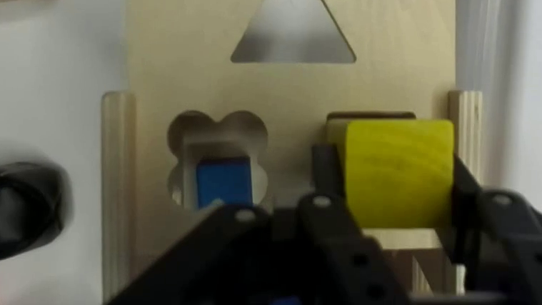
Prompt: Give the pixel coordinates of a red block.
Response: Not in the image.

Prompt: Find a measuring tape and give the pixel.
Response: No measuring tape in view.

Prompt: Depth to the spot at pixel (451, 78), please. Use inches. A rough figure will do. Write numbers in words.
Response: Eight inches.

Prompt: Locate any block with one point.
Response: (398, 176)

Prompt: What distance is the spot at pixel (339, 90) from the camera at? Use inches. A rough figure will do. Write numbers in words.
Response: Eight inches.

